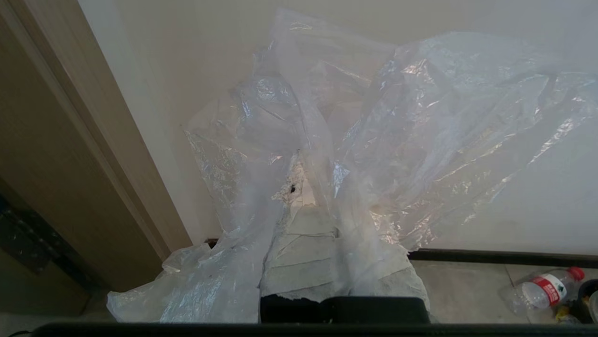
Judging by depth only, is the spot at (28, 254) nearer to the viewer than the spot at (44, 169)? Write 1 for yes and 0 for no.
0

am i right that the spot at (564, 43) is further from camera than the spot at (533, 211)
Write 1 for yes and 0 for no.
0

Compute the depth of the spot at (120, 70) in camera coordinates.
455 mm

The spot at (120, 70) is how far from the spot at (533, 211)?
888 mm

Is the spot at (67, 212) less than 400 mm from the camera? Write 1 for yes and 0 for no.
0

